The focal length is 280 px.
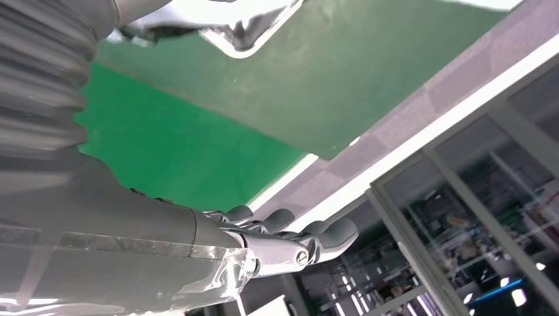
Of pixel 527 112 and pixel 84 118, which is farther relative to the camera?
pixel 527 112

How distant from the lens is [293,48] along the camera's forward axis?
35.9 centimetres

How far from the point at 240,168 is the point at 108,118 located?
273mm

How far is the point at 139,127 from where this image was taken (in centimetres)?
42.5

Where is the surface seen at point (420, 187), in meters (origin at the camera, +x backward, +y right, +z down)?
(-2.292, 1.147, 0.211)

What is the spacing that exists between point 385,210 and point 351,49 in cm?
217.2

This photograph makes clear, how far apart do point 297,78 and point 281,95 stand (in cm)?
3.3

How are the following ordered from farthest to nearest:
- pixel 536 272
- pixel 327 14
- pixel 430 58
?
pixel 536 272 → pixel 430 58 → pixel 327 14

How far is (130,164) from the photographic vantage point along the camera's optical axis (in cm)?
47.4

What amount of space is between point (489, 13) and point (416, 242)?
2074 mm

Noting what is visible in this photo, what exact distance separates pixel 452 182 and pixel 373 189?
60.4 cm

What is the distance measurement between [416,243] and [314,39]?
87.42 inches

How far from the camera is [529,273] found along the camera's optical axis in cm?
174.3

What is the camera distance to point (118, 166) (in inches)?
18.37

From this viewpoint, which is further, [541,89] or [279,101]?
[541,89]

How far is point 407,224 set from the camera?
2.257 meters

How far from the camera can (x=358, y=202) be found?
8.343 ft

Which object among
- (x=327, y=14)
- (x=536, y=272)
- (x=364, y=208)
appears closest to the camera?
(x=327, y=14)

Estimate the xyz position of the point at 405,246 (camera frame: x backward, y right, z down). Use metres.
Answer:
(-2.164, 0.963, 0.653)

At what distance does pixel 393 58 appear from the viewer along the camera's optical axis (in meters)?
0.439

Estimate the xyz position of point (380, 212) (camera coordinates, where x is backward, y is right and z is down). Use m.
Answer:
(-2.355, 0.843, 0.430)

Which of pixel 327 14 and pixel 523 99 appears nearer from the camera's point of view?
pixel 327 14

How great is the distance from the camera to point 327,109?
479 millimetres
